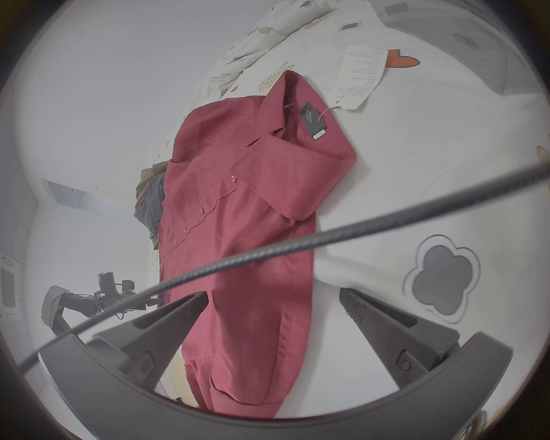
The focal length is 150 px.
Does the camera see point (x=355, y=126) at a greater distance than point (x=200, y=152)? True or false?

False.

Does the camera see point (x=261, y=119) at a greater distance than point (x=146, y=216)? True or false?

False.

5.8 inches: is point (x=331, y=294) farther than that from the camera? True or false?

False.

